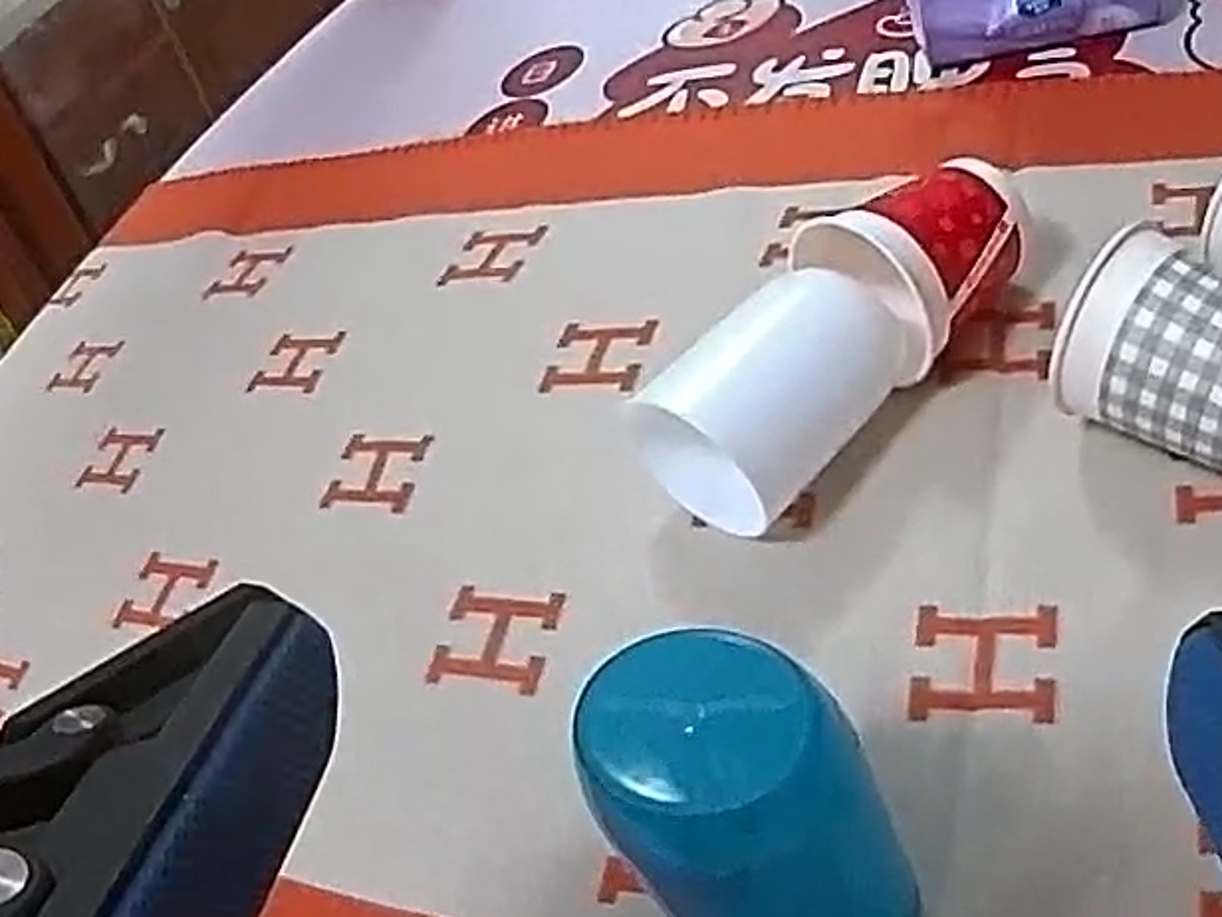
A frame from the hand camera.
1. To bring the white cup @ 780,378 over to the blue cup @ 725,773, does the robot need to move it down or up in the image?
down
2. I need to know whether the white cup @ 780,378 is too wide for fingers that open to 4.4cm. Is it?
yes
3. If the blue cup @ 725,773 were pushed to the white cup @ 780,378, would it move closer to the viewer or farther from the viewer?
farther
